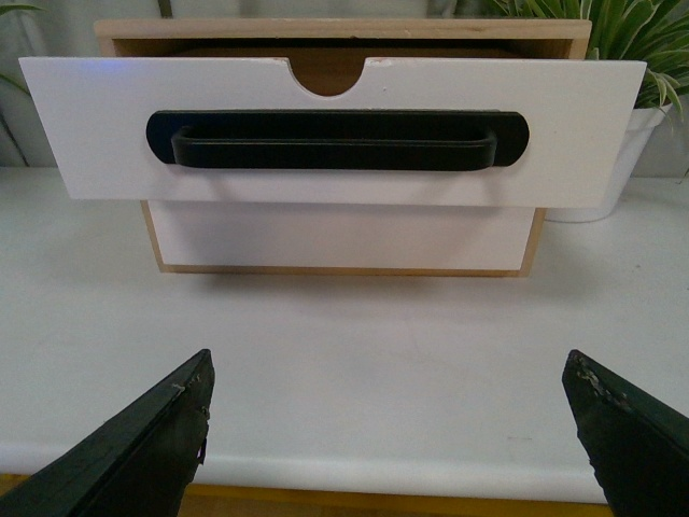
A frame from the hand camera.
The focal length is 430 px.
greater camera distance (the surface at (267, 347), the surface at (293, 185)) ... The surface at (267, 347)
shallower of the surface at (587, 201) and the surface at (663, 305) ... The surface at (587, 201)
deeper object, the surface at (563, 197) vs the surface at (281, 153) ... The surface at (563, 197)
the surface at (402, 245) distance to camera ... 38.9 cm
3D distance between the surface at (563, 197) and the surface at (267, 347) ... 22.2 cm
line length the surface at (587, 201) to the surface at (281, 153) ... 17.8 cm
